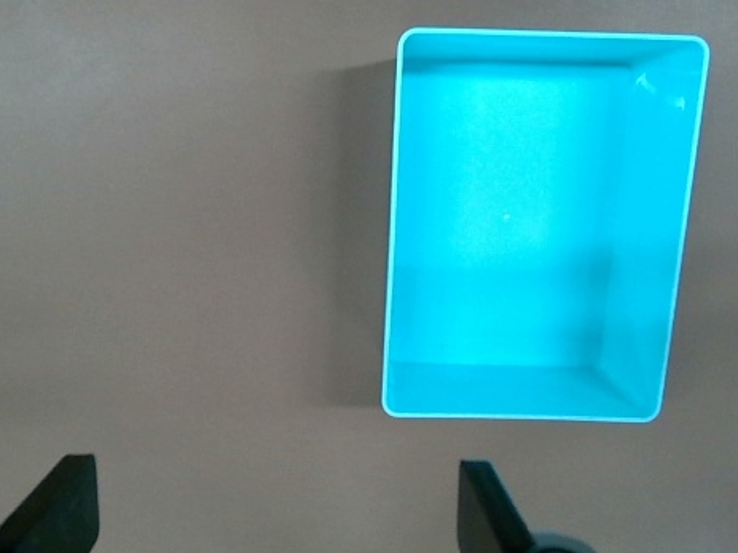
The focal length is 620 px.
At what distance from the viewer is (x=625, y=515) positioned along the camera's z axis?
689mm

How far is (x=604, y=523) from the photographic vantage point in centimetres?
69.1

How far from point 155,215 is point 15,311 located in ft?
0.582

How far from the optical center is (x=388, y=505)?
67.1cm

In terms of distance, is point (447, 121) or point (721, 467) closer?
point (447, 121)

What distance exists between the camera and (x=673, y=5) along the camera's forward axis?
0.569 metres

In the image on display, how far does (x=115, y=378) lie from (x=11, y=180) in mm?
221

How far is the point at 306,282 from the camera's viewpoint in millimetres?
609

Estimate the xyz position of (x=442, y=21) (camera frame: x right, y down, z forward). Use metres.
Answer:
(0.067, -0.234, 0.560)

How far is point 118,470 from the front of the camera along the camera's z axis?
645 millimetres

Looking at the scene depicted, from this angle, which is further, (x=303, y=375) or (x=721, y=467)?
(x=721, y=467)

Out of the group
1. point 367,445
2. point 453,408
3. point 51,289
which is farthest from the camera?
point 367,445

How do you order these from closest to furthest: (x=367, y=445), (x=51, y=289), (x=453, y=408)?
1. (x=453, y=408)
2. (x=51, y=289)
3. (x=367, y=445)

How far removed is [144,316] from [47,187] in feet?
0.515

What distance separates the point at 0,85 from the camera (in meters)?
0.547

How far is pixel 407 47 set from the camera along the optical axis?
0.524 metres

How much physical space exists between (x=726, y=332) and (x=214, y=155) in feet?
1.766

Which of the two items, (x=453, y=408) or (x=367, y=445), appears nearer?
(x=453, y=408)

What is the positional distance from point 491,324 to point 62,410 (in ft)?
1.477

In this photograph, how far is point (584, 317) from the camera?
63.4cm

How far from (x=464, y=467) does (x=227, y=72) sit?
0.498 meters

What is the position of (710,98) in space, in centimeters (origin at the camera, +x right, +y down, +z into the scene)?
(31.9, -16.8, 59.1)

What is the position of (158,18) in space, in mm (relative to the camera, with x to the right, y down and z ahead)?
(-194, -238, 543)
